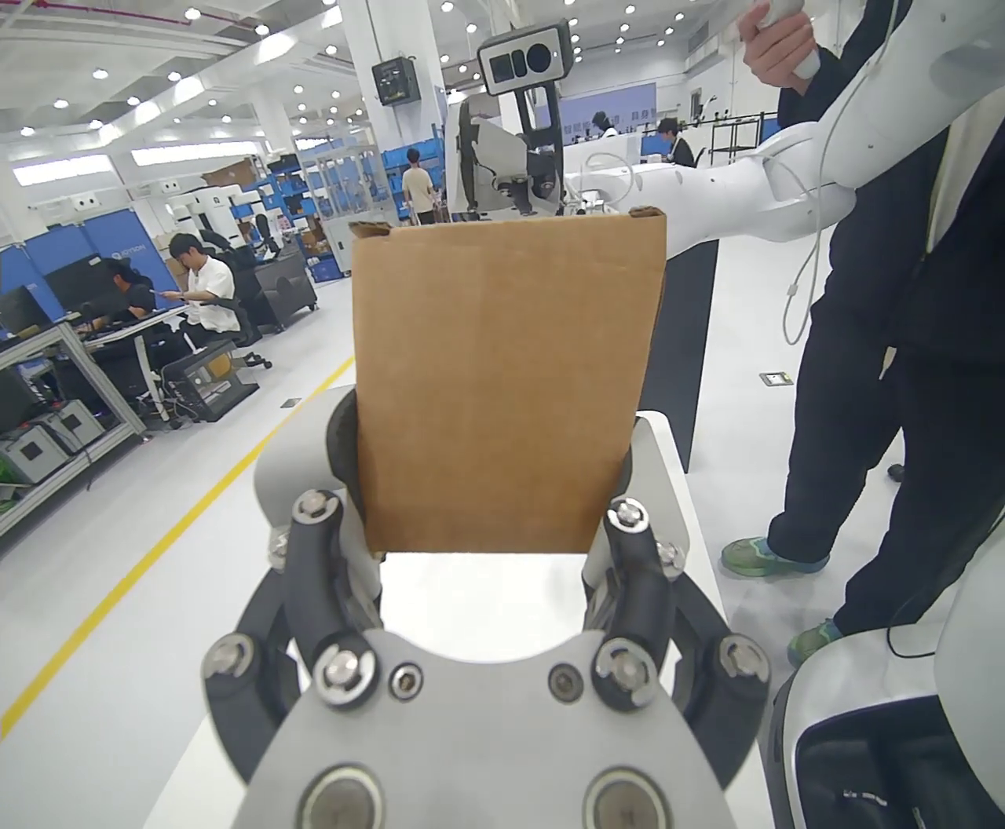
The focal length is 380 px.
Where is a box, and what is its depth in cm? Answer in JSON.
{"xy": [504, 341], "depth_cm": 9.6}
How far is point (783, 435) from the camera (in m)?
1.518
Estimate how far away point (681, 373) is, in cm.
118.9
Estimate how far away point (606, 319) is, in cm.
9.7
